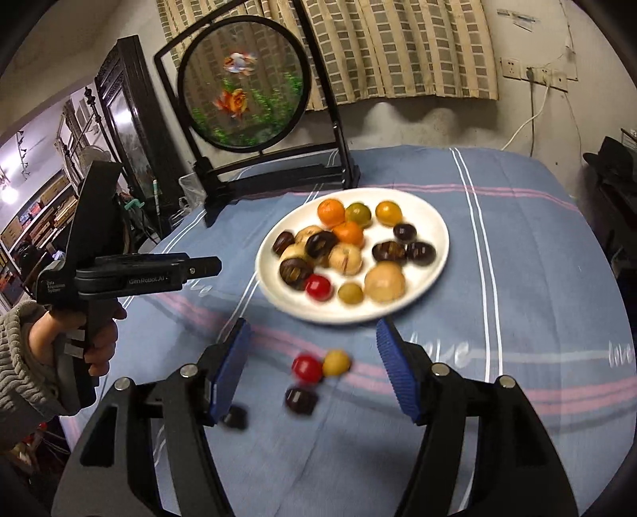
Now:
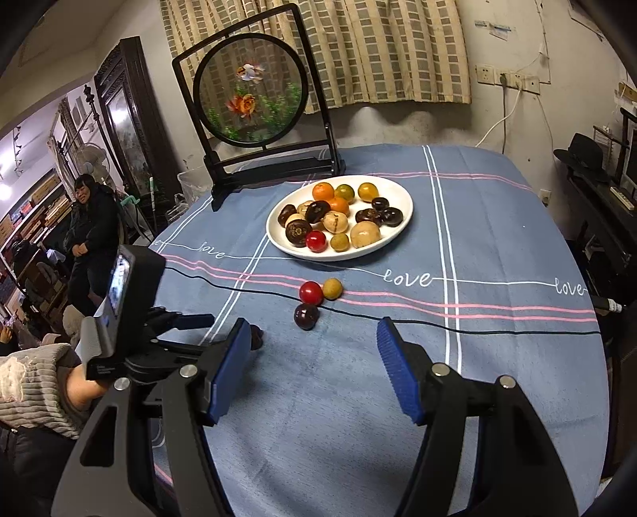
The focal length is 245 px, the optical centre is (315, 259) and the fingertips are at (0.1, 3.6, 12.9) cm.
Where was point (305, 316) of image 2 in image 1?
[299, 401]
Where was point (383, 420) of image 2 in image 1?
out of view
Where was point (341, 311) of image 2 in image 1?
[348, 395]
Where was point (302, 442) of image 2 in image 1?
out of view
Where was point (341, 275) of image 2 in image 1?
[350, 342]
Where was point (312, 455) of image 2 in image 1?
out of view
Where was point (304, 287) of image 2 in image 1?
[298, 361]
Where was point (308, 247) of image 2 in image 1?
[308, 297]
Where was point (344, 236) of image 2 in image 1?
[356, 286]
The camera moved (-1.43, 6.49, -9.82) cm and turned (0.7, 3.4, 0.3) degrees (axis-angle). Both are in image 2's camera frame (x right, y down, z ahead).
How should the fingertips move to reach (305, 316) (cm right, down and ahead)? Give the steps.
Same point in image 1: (299, 401)
Lens distortion: too large to triangulate
Depth by eye ≈ 28.4 cm
Right of the camera = (x - centre x) × depth / focal length = (305 - 315) × 28.4 / 245 = -1.2 cm
Down from the camera = (y - centre y) × depth / focal length = (316 - 259) × 28.4 / 245 = 6.6 cm
Offset = (right, down, depth) - fingertips = (-1.2, 6.6, 28.4) - (0.1, 3.6, 12.9) = (-1.3, 3.0, 15.5) cm
If I closed now, would that point be between the fingertips? no
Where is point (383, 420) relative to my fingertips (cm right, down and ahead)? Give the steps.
Same point in image 1: out of view, so can't triangulate
Depth by eye ≈ 18.5 cm
Right of the camera ≈ 6.3 cm
Down from the camera ≈ 14.9 cm
Offset = (right, down, depth) - fingertips = (6.3, 14.9, 18.5) - (0.1, 3.6, 12.9) = (6.2, 11.3, 5.6) cm
If I closed now, would that point be between the fingertips? no
